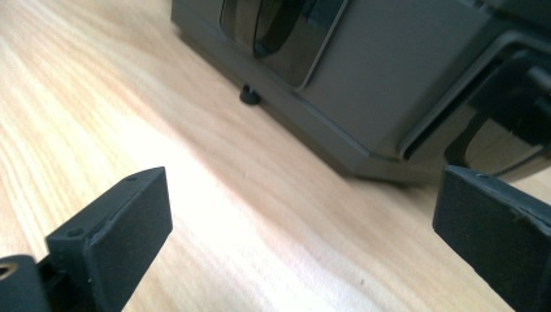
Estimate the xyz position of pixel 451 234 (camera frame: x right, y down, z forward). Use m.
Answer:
(0.051, 0.023, 0.082)

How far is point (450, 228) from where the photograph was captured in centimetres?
8.2

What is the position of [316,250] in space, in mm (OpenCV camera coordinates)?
(24, 55, 163)

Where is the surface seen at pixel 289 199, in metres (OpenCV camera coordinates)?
(0.009, 0.028, 0.182)

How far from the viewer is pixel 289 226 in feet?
0.552

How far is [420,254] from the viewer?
0.185 m

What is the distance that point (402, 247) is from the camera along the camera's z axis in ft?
0.604

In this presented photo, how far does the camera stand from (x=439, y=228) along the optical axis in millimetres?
86

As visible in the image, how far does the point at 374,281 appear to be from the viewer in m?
0.161

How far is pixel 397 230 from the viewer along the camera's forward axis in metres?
0.192

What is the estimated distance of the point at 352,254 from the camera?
6.65 inches

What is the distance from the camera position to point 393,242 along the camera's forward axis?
0.184 meters
